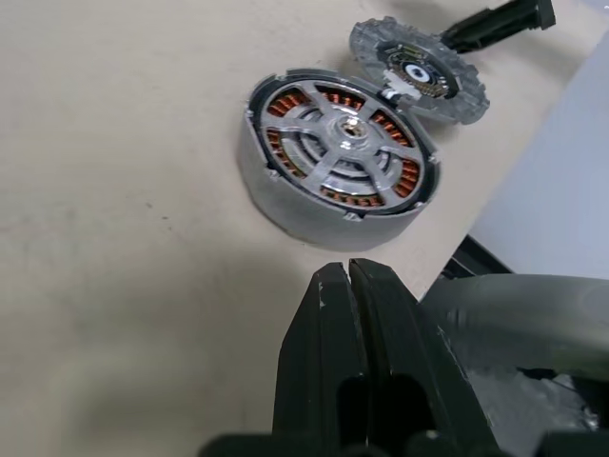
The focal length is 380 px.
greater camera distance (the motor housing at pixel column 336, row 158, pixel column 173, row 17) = pixel column 173, row 17
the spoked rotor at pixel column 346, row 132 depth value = 168 millimeters
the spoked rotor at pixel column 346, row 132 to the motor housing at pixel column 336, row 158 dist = 18 millimeters
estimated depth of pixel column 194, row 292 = 131 millimeters
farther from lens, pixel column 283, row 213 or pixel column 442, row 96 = pixel column 442, row 96
